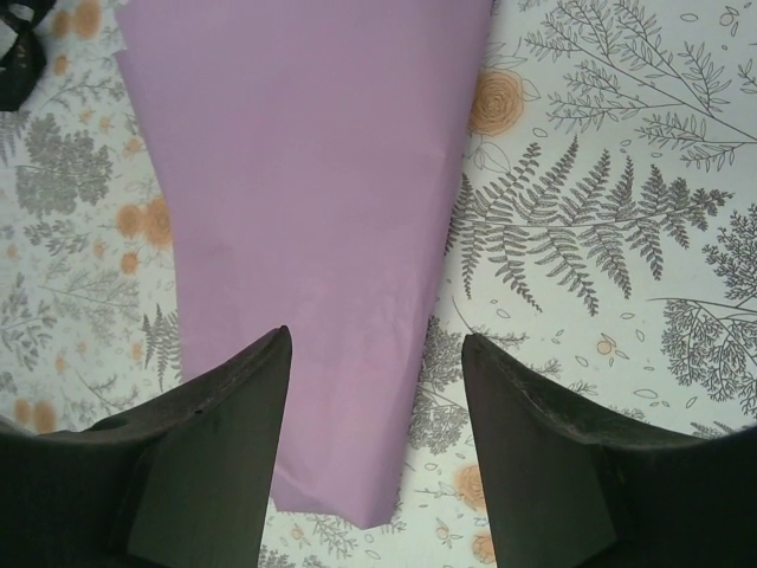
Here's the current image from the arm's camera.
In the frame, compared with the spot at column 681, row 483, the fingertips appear higher.
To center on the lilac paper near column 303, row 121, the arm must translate left.
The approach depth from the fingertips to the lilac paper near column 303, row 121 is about 18.7 centimeters.
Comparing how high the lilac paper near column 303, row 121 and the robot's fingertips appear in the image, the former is higher.
